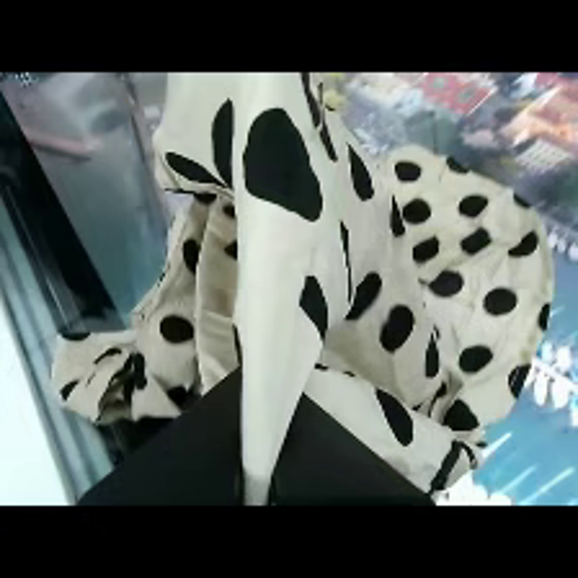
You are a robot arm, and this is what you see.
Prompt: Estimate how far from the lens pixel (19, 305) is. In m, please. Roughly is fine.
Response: 0.63 m.

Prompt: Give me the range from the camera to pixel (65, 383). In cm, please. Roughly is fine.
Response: 50 cm.

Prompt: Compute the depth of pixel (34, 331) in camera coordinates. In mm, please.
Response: 608 mm.

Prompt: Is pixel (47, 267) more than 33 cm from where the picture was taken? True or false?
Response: True.

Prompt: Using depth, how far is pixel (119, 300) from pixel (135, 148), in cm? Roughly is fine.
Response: 21 cm.

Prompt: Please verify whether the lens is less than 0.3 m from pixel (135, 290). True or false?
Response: False.

